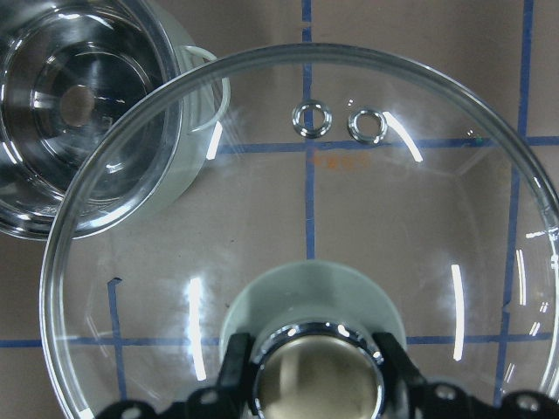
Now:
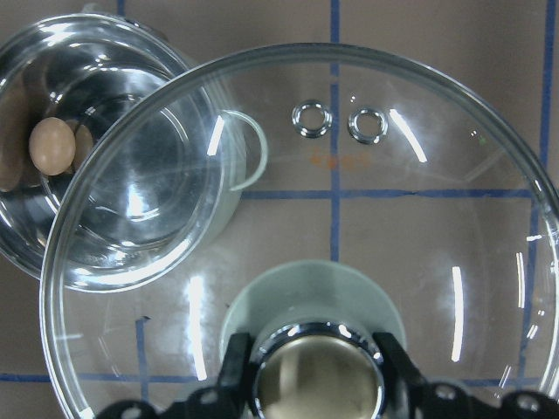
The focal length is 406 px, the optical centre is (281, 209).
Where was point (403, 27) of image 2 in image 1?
out of view
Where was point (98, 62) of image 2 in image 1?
[54, 8]
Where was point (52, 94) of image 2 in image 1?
[12, 41]
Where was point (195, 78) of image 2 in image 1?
moved
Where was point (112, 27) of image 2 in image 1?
out of view
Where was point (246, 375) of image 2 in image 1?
on the gripper
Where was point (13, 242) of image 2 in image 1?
out of view
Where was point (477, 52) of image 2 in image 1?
out of view
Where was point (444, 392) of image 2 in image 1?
on the gripper
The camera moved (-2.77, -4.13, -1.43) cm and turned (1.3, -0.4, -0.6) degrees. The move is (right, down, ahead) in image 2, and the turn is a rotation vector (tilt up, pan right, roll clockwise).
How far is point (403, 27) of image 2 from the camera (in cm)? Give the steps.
In image 1: out of view, so can't triangulate
Estimated depth ≈ 44.8 cm
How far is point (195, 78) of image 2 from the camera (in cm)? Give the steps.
In image 1: it moved, so can't triangulate
Estimated depth ≈ 14.2 cm
